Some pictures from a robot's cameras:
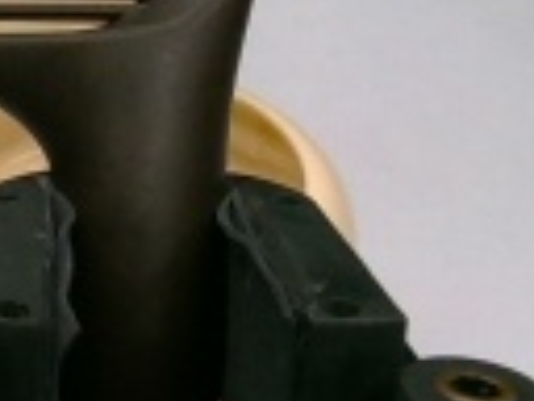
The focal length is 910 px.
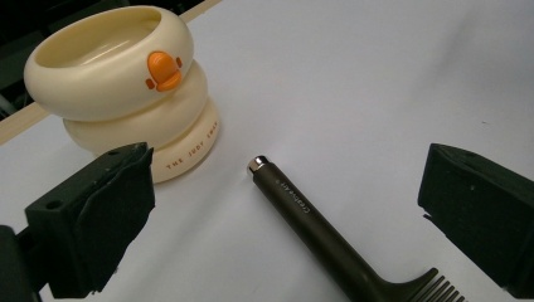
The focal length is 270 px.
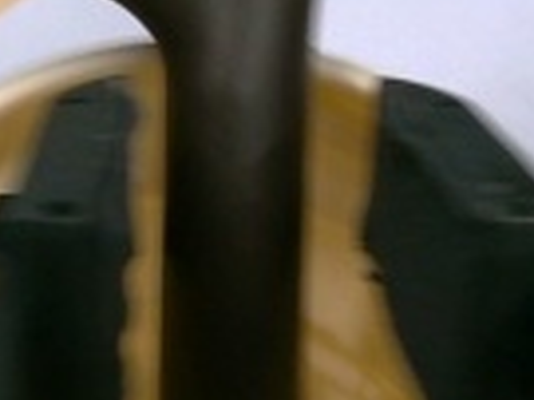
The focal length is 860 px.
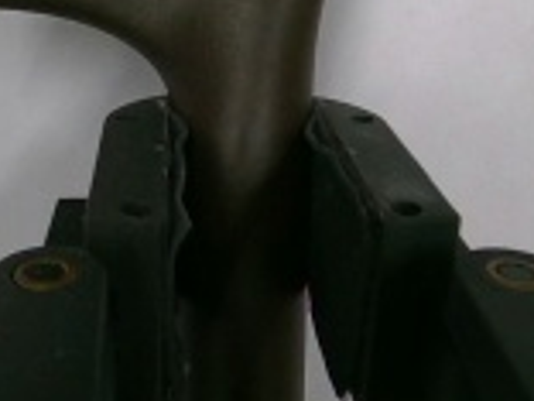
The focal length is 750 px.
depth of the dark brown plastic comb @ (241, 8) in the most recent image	9 centimeters
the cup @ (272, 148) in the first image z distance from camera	22 centimeters
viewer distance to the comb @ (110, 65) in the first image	10 centimeters
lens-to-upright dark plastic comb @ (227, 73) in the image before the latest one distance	10 centimeters
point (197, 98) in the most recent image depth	9 centimeters
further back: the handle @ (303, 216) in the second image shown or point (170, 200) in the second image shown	point (170, 200) in the second image shown
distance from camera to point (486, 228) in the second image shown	7 centimeters
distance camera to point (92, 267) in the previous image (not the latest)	8 centimeters
